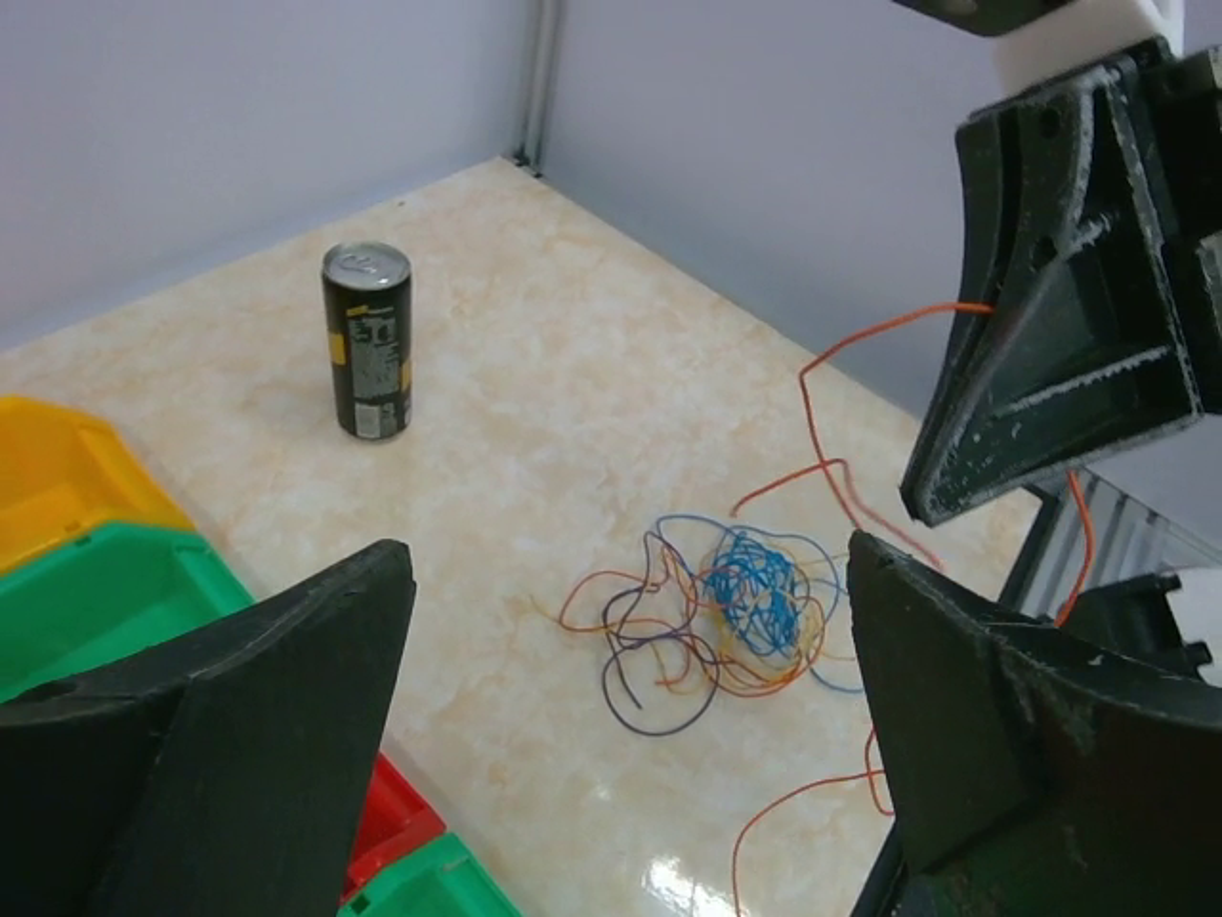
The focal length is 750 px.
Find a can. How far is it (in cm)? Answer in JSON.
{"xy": [367, 276], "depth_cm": 47.8}
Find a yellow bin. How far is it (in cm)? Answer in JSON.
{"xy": [69, 476], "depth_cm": 49.3}
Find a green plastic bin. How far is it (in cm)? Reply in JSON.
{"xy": [125, 587], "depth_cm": 43.0}
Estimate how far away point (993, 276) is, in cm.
21.9
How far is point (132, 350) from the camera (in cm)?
58.6
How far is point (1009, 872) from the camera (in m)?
0.084
